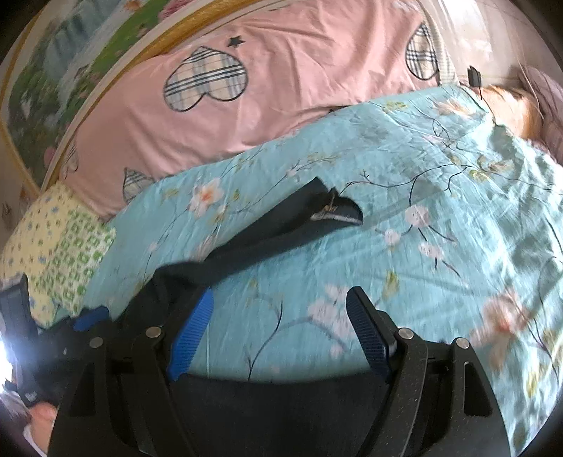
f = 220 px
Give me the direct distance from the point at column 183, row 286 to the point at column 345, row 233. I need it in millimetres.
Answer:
209 mm.
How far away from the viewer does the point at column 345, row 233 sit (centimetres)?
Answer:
22.9 cm.
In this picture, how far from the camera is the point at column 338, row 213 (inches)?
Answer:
8.6 in.
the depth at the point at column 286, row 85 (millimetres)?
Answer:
418 mm.
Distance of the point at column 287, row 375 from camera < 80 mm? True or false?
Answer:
False.
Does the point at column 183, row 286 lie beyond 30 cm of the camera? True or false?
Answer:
False.
